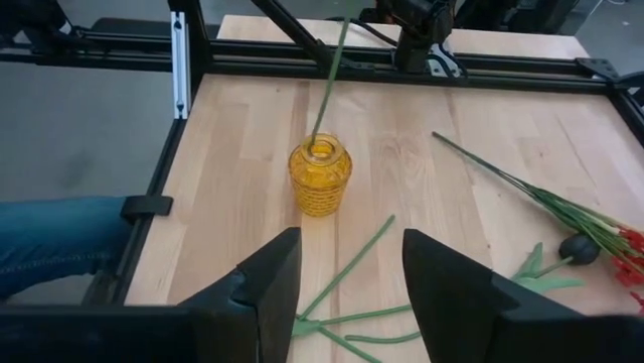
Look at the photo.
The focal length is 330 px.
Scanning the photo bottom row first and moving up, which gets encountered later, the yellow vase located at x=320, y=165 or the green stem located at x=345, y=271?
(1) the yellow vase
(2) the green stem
(1) the yellow vase

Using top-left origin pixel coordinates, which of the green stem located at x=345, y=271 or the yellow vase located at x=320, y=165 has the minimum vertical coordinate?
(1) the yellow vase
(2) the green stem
(1) the yellow vase

